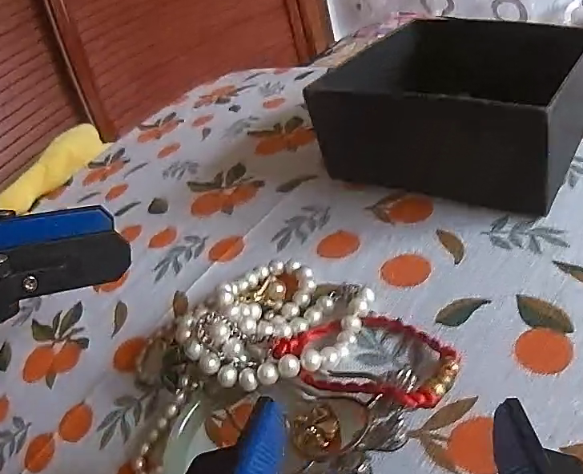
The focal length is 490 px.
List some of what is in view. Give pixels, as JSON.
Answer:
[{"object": "pearl necklace", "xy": [247, 334]}, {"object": "red cord bracelet", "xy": [392, 366]}, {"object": "pale green bangle", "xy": [199, 438]}]

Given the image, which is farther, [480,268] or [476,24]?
[476,24]

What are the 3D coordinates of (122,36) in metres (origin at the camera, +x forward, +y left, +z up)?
(0.961, 0.376, 0.429)

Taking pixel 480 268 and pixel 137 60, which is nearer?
pixel 480 268

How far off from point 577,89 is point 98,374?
0.893 ft

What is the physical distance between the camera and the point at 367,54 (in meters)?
0.283

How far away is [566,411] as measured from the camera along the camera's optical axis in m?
0.133

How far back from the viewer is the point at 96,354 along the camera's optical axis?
0.229 meters

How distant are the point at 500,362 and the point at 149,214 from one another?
24.2cm

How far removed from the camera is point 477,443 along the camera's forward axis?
0.137 meters

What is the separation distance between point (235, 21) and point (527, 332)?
1.227m

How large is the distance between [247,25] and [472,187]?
117.5 centimetres

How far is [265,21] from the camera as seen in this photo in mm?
1291

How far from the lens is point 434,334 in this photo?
6.95 inches

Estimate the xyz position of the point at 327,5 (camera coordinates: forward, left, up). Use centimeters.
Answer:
(230.5, -13.8, 117.2)

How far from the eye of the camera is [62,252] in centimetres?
15.9

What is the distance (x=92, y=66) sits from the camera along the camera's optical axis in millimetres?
918

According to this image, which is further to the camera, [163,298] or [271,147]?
[271,147]
